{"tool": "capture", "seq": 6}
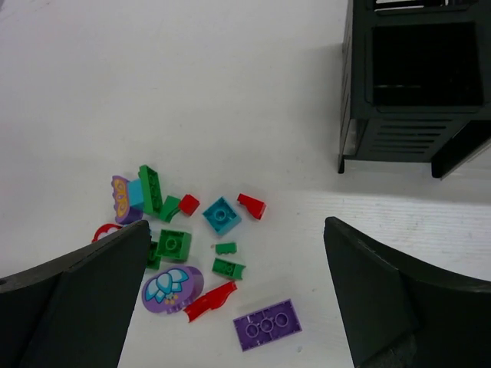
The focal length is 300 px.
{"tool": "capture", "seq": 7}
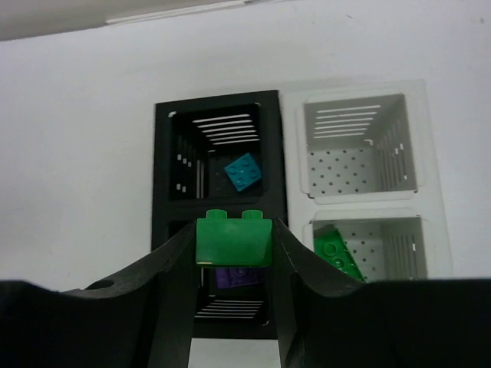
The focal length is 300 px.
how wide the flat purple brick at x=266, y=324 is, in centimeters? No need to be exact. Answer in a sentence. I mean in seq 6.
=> It measures about 3 cm.
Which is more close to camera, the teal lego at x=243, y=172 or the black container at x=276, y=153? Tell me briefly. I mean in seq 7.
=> The black container, by the look of it.
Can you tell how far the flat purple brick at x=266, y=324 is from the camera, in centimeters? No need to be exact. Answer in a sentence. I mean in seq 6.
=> The camera is 30 cm from the flat purple brick at x=266, y=324.
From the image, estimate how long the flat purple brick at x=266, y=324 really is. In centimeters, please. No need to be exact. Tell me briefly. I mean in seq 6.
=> Probably 6 cm.
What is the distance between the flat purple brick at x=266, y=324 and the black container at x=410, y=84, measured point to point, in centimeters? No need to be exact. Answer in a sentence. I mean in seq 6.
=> They're about 29 cm apart.
